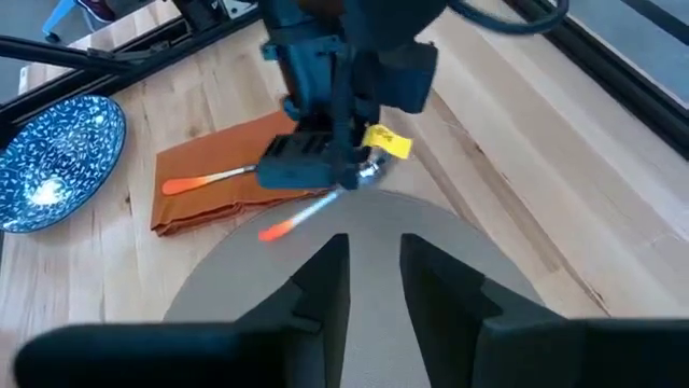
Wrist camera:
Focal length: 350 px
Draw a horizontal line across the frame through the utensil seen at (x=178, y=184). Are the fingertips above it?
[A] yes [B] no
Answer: B
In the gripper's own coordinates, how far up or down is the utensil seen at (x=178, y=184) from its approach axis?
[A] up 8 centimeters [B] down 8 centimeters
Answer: B
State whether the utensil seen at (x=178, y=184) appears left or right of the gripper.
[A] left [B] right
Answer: A
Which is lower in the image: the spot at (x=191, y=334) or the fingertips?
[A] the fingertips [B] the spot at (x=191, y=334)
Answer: B
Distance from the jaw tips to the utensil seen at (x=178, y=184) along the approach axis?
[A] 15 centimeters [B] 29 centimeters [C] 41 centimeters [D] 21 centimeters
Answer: B
